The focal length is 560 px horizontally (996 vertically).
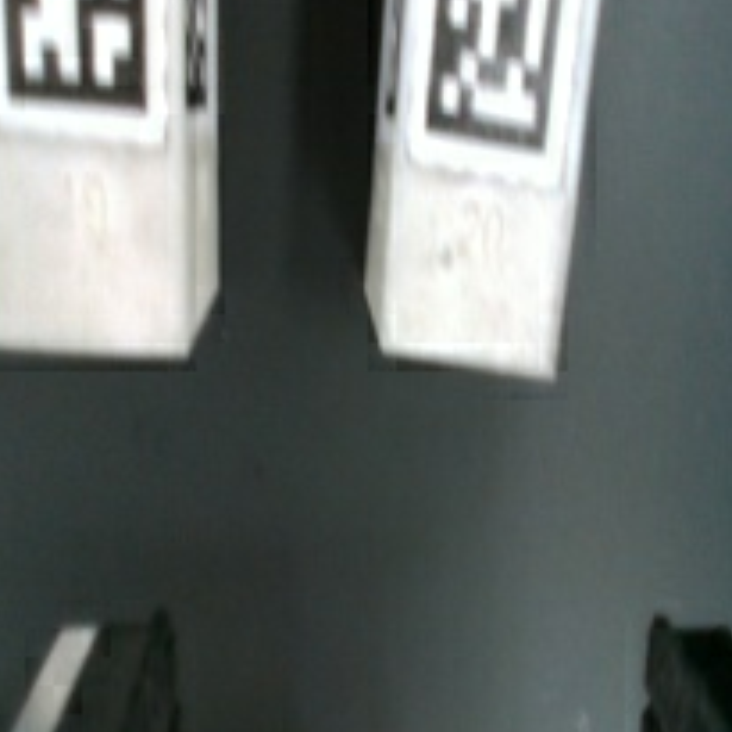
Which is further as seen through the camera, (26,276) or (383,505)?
(383,505)

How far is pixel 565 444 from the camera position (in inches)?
5.16

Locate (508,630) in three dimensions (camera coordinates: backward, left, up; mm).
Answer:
(-137, -35, -36)

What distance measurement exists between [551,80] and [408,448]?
57 mm

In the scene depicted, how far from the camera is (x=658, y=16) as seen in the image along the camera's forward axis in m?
0.12

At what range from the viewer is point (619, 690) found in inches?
5.59

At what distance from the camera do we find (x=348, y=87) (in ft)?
0.38

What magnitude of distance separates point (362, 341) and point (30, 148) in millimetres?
64

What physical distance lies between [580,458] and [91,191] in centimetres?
10.6

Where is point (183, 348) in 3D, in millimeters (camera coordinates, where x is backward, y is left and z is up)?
(-91, 29, 2)

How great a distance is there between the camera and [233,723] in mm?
134

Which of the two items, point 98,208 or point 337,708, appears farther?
point 337,708

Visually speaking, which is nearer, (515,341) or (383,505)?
(515,341)

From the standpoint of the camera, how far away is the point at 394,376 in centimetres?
12.5

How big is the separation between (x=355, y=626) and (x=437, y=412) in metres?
0.04

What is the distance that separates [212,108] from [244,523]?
51 millimetres

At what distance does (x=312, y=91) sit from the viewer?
0.11 m

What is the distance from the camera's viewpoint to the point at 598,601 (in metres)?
0.14

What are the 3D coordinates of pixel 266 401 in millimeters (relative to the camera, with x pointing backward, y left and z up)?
(-123, 22, -4)

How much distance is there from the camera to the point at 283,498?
12.7 centimetres
